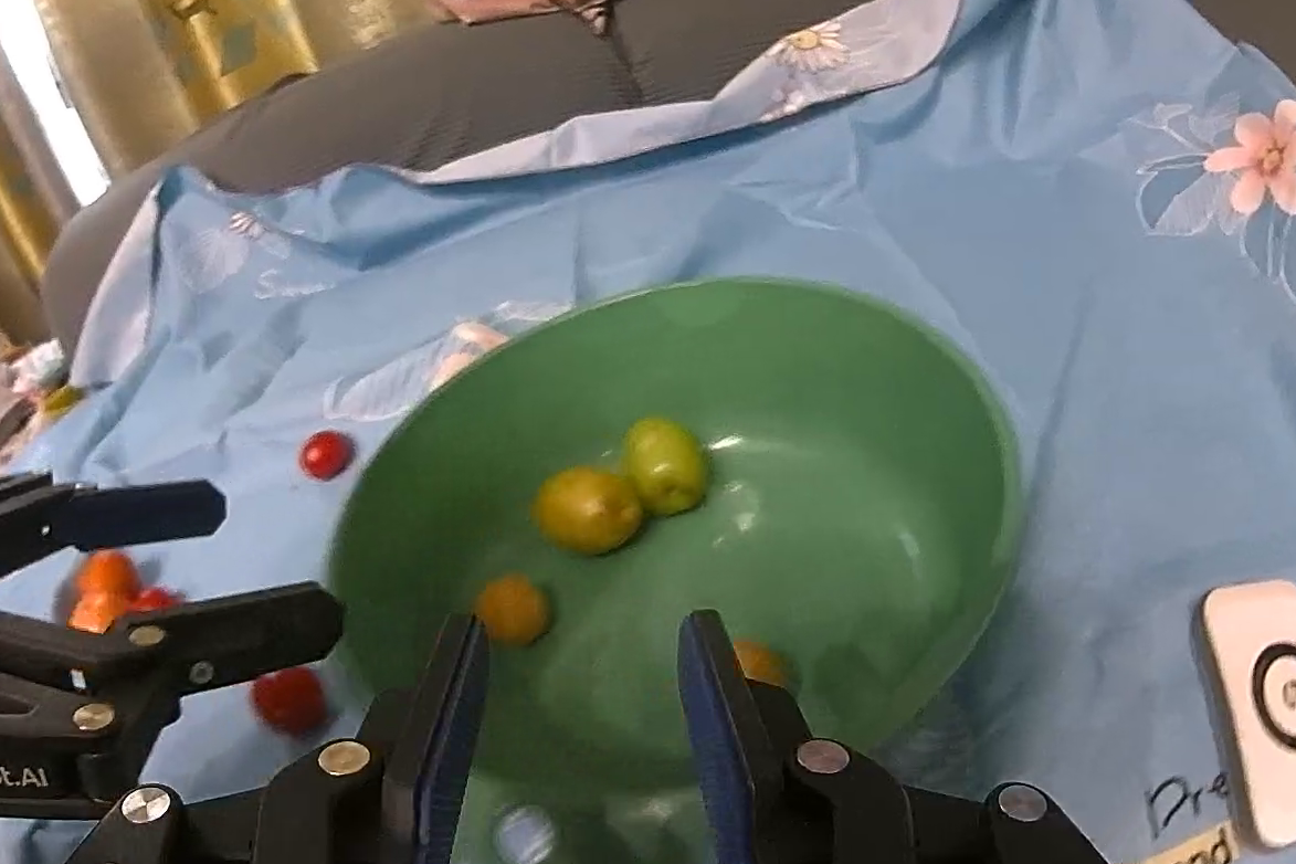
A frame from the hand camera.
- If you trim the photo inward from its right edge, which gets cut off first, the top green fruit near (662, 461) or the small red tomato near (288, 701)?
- the top green fruit
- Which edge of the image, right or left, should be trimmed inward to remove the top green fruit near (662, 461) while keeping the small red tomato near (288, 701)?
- right
